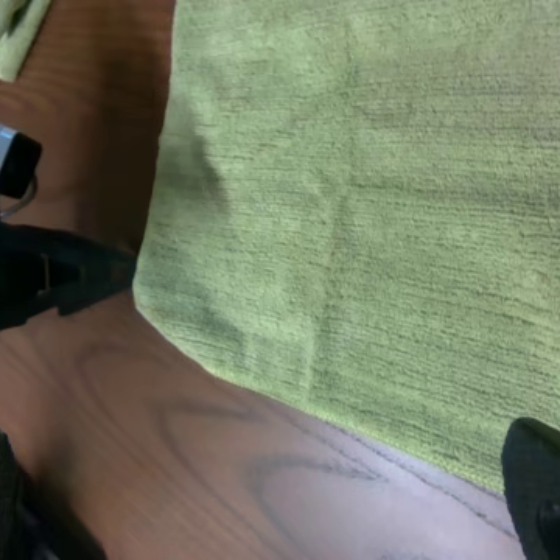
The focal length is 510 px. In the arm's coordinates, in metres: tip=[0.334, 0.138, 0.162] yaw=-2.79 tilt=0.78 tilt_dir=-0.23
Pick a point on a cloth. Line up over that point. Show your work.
Cloth: pixel (433, 215)
Where the gripper would land: (491, 347)
Offset right in the picture ≈ -0.028 m
Offset up in the picture ≈ 0.061 m
Picture right, in the arm's axes = (cos(yaw), sin(yaw)) = (cos(-2.79), sin(-2.79)) = (-0.939, -0.344)
Picture up, in the arm's axes = (-sin(yaw), cos(yaw)) = (0.344, -0.939)
Move = offset right × picture right + offset up × picture up = -0.028 × (-0.939, -0.344) + 0.061 × (0.344, -0.939) = (0.047, -0.048) m
New position = tip + move = (0.334, 0.138) + (0.047, -0.048) = (0.381, 0.090) m
Length of the move = √(0.047² + (-0.048)²) = 0.067 m
Lined up to begin with (within 0.02 m)? 0.067 ≥ 0.02, so no
